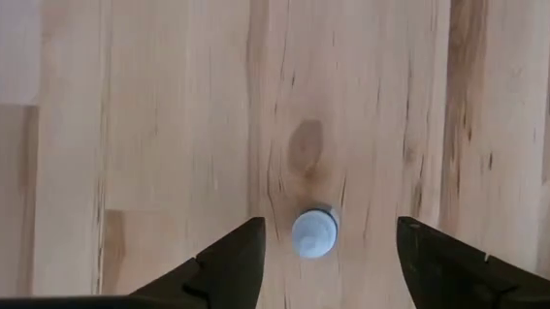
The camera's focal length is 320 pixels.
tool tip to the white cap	1.6 centimeters
